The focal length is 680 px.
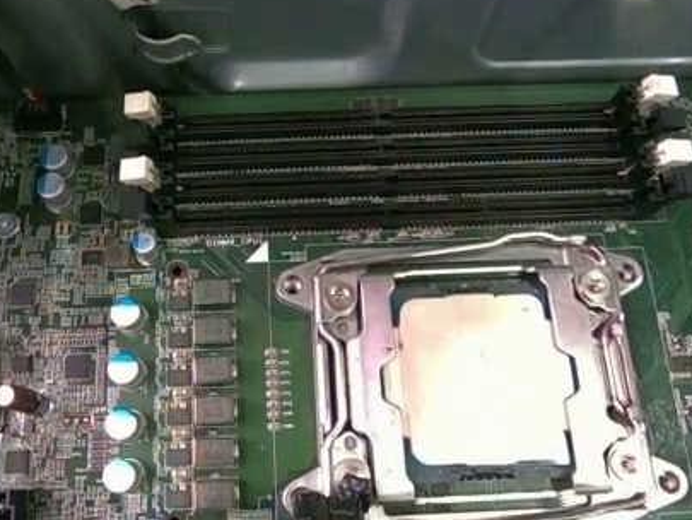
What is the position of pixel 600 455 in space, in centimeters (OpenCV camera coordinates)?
(6.4, 4.9, 17.7)

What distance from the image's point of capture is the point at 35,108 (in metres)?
0.190

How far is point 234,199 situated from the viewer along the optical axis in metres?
0.195

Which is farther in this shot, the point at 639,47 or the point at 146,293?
the point at 639,47

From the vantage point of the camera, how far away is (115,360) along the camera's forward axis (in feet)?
0.560

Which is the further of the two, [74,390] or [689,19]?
[689,19]

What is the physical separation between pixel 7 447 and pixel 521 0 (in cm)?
18.0

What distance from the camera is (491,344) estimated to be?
0.181 m

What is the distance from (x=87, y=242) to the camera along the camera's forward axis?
18.9 centimetres

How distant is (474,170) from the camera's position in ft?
0.665

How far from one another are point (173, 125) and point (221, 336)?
0.063m

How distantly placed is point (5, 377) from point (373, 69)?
5.45 inches

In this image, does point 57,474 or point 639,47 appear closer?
point 57,474

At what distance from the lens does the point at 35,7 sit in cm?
16.5

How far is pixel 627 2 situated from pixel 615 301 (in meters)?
0.081

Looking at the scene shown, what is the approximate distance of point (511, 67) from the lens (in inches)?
8.32

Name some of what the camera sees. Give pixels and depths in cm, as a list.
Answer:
- motherboard (48, 332): 18.0 cm

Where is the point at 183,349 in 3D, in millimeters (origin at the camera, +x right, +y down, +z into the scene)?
(-44, 24, 181)
